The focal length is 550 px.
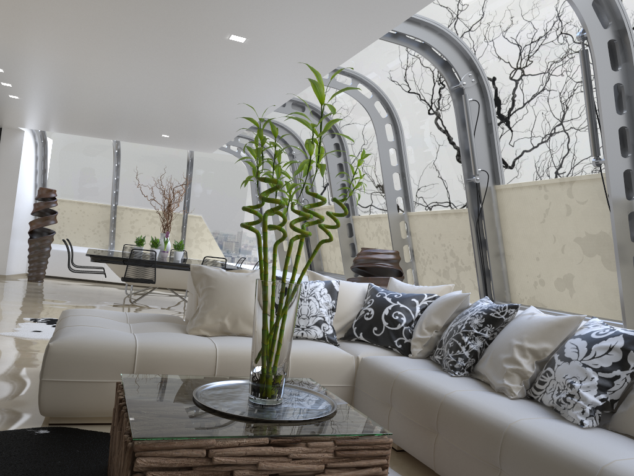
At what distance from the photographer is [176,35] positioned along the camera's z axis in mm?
4913

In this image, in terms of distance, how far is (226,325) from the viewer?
3.63m

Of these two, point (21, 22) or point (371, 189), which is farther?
point (371, 189)

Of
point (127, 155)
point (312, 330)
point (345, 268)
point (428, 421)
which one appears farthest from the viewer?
point (127, 155)

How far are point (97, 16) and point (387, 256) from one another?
3.46m

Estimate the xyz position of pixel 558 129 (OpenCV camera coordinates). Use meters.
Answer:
(1.96, -0.88, 4.44)

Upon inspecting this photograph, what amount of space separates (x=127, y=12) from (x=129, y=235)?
27.7ft

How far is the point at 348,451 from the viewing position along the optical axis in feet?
6.67

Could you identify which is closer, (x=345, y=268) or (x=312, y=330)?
(x=312, y=330)

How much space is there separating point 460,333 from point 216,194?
979 centimetres

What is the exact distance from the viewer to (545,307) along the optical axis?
483cm

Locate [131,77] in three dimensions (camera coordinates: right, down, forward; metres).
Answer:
(-2.16, -1.86, 6.38)

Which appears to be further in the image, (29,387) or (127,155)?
(127,155)

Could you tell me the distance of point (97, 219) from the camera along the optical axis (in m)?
12.2

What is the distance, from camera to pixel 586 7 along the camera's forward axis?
12.0 ft

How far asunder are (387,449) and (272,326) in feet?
2.18

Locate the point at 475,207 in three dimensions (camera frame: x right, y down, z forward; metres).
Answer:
(1.51, -0.28, 5.21)

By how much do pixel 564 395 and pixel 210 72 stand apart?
15.7 feet

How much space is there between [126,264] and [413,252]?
412 centimetres

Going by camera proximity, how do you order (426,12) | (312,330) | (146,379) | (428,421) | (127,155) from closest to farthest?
(146,379) < (428,421) < (312,330) < (426,12) < (127,155)

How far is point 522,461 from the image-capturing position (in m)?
2.18

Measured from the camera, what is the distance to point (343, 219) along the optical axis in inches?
318

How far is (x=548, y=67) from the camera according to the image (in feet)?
14.5
